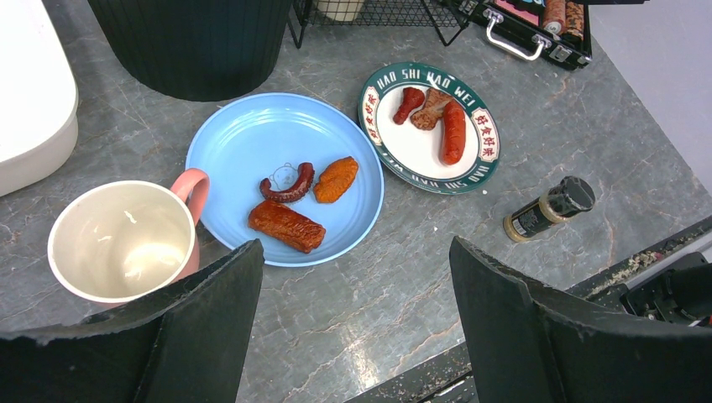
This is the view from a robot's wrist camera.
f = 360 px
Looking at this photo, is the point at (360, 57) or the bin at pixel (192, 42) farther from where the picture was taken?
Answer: The point at (360, 57)
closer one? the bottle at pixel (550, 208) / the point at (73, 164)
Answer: The point at (73, 164)
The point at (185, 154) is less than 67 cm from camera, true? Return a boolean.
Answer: True
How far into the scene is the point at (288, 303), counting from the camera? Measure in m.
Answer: 0.344 m
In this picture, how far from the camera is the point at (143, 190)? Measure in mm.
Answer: 248 mm
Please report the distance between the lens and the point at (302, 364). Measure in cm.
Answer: 32.6 cm
